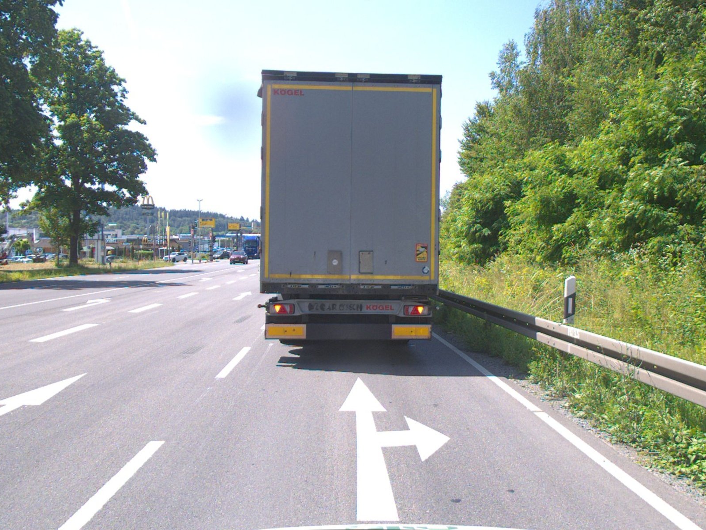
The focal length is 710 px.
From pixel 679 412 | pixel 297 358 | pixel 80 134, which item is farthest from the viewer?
pixel 80 134

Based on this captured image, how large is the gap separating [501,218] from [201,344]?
20557 mm

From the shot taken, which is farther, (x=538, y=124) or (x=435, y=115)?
(x=538, y=124)

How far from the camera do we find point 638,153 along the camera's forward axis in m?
17.4

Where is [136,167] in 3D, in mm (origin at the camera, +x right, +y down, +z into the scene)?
(-16569, -7107, 54666)

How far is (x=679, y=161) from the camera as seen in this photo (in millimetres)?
15711

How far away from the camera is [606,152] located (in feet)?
58.7

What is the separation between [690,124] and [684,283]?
5.70m

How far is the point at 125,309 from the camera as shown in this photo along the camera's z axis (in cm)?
1921

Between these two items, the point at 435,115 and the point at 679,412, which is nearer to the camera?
the point at 679,412

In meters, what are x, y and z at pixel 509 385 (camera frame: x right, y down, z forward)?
(1.92, 1.41, 8.69)

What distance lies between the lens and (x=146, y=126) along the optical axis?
56929 millimetres

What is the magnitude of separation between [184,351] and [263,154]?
11.4ft

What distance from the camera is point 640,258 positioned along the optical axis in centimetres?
1669

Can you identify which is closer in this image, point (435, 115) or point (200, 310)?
point (435, 115)

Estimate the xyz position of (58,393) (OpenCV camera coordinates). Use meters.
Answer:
(-3.26, 1.36, 7.94)

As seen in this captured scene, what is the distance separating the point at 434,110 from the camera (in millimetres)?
10136

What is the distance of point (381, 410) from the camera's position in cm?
731

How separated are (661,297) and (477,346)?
3.27 m

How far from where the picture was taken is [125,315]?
17.2 metres

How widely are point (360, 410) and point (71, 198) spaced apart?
53.6 metres

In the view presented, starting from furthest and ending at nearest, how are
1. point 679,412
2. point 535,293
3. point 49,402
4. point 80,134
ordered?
point 80,134
point 535,293
point 49,402
point 679,412

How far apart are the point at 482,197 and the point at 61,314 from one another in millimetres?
18682
